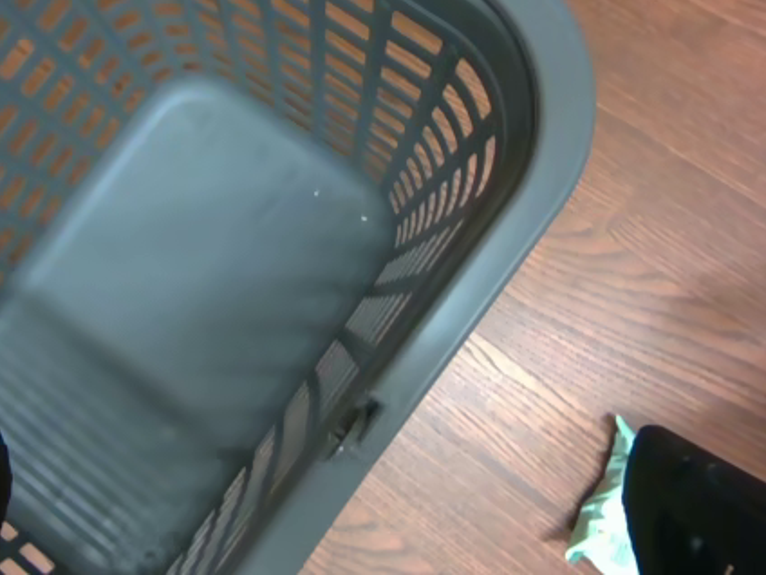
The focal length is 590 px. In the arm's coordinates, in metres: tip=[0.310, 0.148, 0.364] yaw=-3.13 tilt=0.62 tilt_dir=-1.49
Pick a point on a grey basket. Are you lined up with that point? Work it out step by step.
Grey basket: at (197, 373)
Where the gripper would land, going straight down: (325, 370)
Gap right in the picture ≈ -0.097 m
Gap up in the picture ≈ -0.003 m
Picture right, in the arm's axes = (cos(yaw), sin(yaw)) = (cos(-3.13), sin(-3.13)) = (-1.000, -0.012)
Picture up, in the arm's axes = (-sin(yaw), cos(yaw)) = (0.012, -1.000)
Move = gap right × picture right + gap up × picture up = -0.097 × (-1.000, -0.012) + (-0.003) × (0.012, -1.000) = (0.097, 0.004) m
New position = tip + move = (0.310, 0.148) + (0.097, 0.004) = (0.407, 0.152) m
Distance to move = √(0.097² + 0.004²) = 0.097 m
Lined up (within 0.02 m)? 0.097 ≥ 0.02, so no
